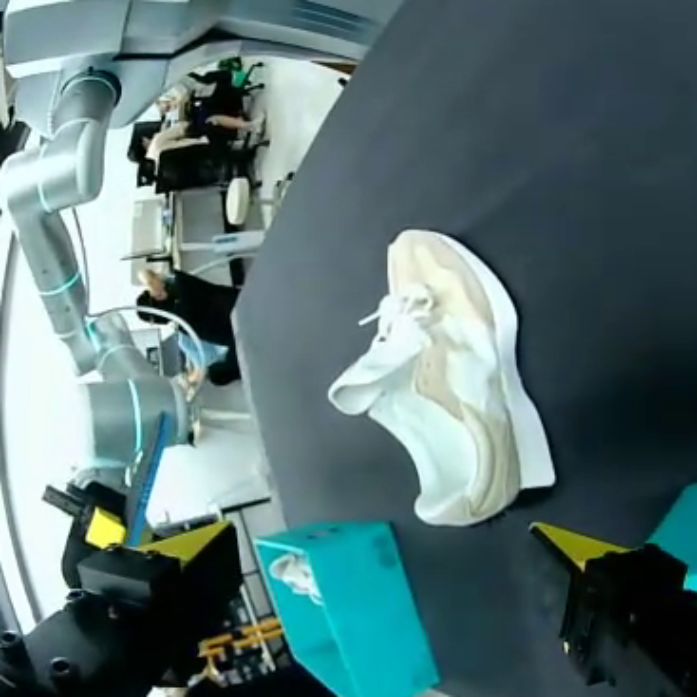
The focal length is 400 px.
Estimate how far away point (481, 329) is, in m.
0.333
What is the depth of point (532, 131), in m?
0.294
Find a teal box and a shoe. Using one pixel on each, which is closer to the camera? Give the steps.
Teal box: at (359, 639), depth ≈ 48.6 cm
Shoe: at (435, 378), depth ≈ 30.5 cm
Comparison: 30.5 < 48.6
Closer to the camera: shoe
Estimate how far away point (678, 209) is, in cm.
20.8
